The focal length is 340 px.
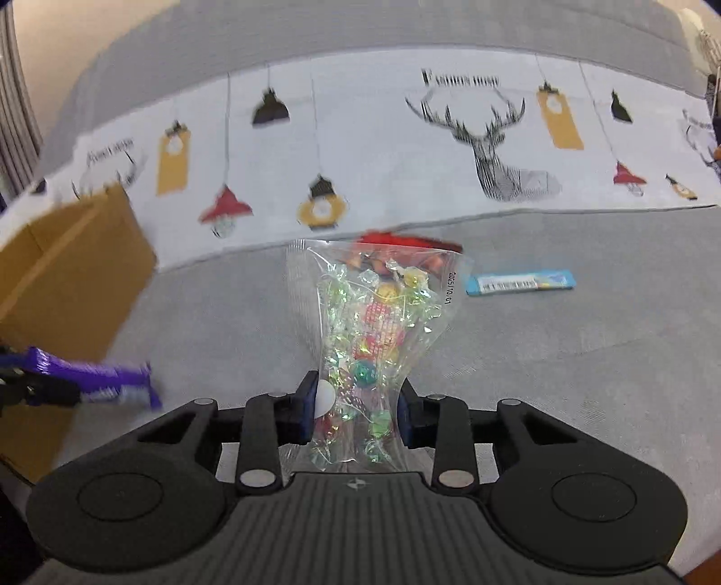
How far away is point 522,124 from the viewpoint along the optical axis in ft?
1.353

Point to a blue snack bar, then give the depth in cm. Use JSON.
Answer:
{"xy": [521, 282], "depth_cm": 28.5}

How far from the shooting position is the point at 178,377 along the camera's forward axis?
26.0cm

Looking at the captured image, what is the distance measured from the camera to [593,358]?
21.3 centimetres

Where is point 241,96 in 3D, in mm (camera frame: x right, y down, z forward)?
(-185, -325, 429)

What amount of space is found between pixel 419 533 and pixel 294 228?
0.390m

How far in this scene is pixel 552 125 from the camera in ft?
1.343

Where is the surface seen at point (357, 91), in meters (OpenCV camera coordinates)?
(-0.005, -0.313, 0.424)

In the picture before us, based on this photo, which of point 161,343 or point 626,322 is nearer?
point 626,322

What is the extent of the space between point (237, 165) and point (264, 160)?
0.042m

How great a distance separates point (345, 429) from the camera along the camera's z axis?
0.121 meters

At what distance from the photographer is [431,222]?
0.381m

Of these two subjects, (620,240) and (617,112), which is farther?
(617,112)

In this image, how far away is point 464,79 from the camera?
418 mm

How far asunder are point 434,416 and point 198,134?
52.9 cm

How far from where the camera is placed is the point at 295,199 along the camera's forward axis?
0.413 metres

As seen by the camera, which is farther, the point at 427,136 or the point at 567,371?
the point at 427,136

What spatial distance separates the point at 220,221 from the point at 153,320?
164 mm
